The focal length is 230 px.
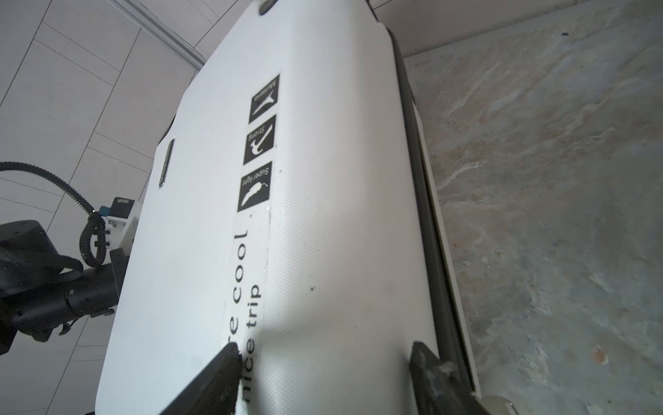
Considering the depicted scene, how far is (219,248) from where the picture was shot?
0.436 feet

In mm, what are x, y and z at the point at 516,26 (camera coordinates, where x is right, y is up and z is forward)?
(243, 226, 286)

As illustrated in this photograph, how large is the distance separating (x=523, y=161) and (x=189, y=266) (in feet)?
1.042

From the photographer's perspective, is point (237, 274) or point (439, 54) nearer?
point (237, 274)

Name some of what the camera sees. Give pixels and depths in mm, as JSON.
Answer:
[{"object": "white shell", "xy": [323, 215], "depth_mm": 96}]

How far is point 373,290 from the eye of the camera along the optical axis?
90 mm

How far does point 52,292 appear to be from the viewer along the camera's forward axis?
29.9cm

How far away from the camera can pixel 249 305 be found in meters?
0.100

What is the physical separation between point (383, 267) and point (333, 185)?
38mm

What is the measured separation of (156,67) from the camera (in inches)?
24.07

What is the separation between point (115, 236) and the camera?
35.3cm

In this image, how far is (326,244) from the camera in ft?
0.303

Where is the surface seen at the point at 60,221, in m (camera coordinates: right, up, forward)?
(-0.617, 0.007, 0.554)

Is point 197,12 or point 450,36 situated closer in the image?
point 450,36

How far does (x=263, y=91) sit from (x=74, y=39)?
698 millimetres

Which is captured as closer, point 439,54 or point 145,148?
point 439,54

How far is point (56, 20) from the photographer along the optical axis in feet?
1.616

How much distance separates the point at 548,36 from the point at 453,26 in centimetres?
12.1
